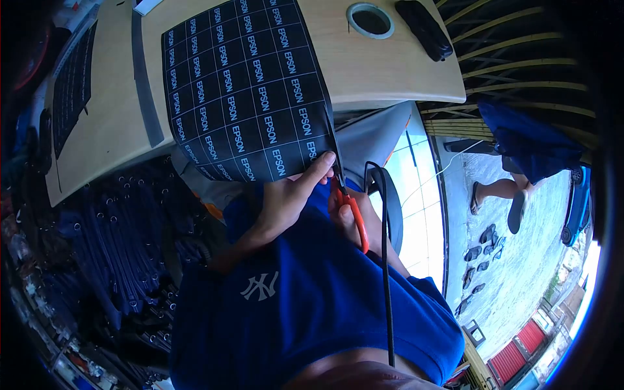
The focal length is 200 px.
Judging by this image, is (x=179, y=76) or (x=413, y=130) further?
(x=413, y=130)

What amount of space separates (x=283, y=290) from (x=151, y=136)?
27.8cm

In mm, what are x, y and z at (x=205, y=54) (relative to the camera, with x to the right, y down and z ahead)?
(-127, -190, 194)

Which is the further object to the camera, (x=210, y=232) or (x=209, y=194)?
(x=210, y=232)

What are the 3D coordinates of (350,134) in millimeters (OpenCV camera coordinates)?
(122, -154, 464)

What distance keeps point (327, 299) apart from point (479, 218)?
1.71 metres

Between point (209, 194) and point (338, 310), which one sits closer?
point (338, 310)

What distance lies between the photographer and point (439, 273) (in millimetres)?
1210

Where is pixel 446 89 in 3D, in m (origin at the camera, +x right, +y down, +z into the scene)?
(0.214, -0.158, 0.201)

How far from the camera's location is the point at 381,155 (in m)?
0.48

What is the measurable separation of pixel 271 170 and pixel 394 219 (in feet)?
1.18

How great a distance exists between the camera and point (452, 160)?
0.98 m

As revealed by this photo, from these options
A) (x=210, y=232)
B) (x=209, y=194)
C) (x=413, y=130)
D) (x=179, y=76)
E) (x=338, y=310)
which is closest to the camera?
(x=338, y=310)

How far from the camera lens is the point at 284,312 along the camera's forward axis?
0.17 m

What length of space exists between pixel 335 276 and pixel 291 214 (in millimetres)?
94

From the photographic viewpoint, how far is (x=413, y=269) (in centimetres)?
119.5

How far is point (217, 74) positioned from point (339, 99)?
159 mm

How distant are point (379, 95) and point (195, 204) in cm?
80.5

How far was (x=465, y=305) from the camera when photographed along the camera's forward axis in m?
1.39

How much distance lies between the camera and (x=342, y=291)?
0.20 meters

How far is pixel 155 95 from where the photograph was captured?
0.21 metres

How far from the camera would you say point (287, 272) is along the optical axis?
8.97 inches

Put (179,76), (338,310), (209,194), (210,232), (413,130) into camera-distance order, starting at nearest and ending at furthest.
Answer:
1. (338,310)
2. (179,76)
3. (209,194)
4. (210,232)
5. (413,130)
